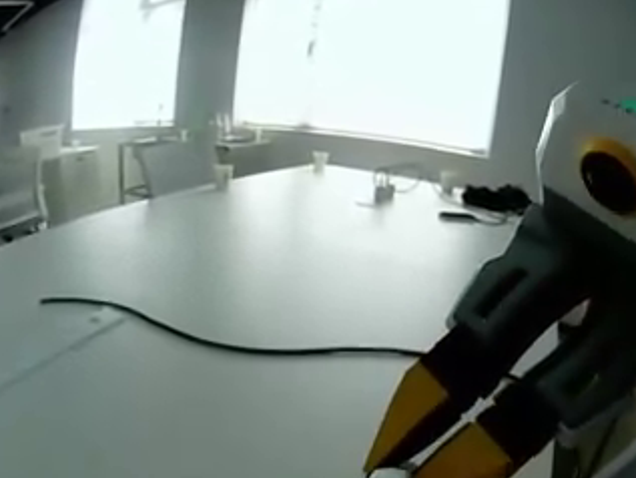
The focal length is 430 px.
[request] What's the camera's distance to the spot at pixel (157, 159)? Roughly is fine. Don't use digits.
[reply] five feet
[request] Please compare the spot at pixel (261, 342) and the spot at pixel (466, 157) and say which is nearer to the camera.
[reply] the spot at pixel (261, 342)
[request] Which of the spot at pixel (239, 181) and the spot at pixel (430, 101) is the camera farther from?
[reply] the spot at pixel (430, 101)
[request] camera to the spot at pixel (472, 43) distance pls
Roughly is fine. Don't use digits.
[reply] seven feet
